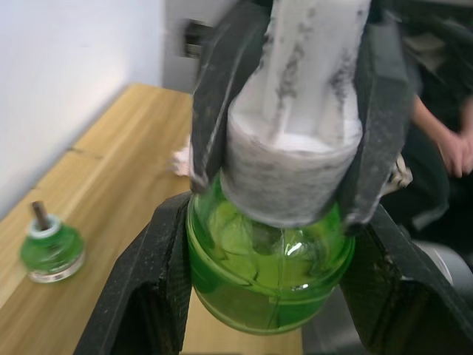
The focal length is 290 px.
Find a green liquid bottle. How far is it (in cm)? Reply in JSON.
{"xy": [270, 278], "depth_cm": 6.3}
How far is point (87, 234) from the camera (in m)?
0.272
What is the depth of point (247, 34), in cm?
6.4
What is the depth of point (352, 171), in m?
0.059
